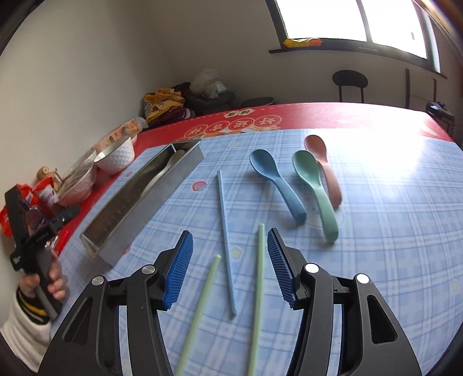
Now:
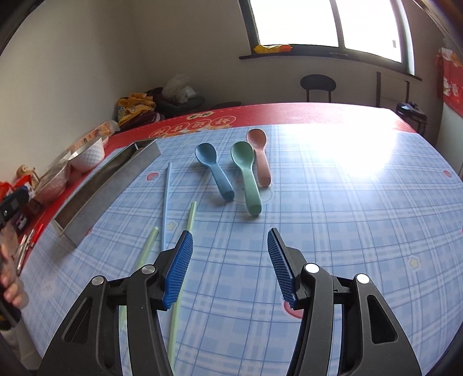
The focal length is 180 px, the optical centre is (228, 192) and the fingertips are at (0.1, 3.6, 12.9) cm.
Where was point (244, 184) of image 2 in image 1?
[320, 206]
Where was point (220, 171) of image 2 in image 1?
[287, 187]
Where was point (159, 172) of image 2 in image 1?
[207, 181]
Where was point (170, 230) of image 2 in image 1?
[236, 259]
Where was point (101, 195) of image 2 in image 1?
[139, 208]
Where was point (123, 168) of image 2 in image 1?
[164, 176]
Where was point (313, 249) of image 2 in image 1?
[385, 278]
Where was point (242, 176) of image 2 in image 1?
[314, 195]
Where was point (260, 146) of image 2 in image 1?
[322, 157]
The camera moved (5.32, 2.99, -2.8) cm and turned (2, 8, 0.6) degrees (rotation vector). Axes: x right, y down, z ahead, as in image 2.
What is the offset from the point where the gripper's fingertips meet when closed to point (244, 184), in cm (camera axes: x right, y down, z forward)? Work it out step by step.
Match in image 1: (320, 206)
Lens distortion: too large to triangulate
Depth ≈ 21.0 cm
Right of the camera = (x - centre x) * depth / focal length = (244 - 228) * 21.0 / 180 = 1.9 cm
Down from the camera = (y - centre y) * depth / focal length = (184 - 192) * 21.0 / 180 = -0.9 cm
Offset = (right, down, depth) - fingertips = (1.9, -0.9, 21.0) - (0.1, 3.6, 12.9) = (1.8, -4.5, 8.1) cm
If I closed now, would that point be between the fingertips? no
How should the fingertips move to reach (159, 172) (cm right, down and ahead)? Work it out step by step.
Match in image 1: (207, 181)
Lens distortion: too large to triangulate
Depth ≈ 31.6 cm
Right of the camera ≈ -12.9 cm
Down from the camera ≈ -3.6 cm
Offset = (right, down, depth) - fingertips = (-12.9, -3.6, 31.6) - (0.1, 3.6, 12.9) = (-13.0, -7.2, 18.7) cm
If I closed now, would that point be between the fingertips? no
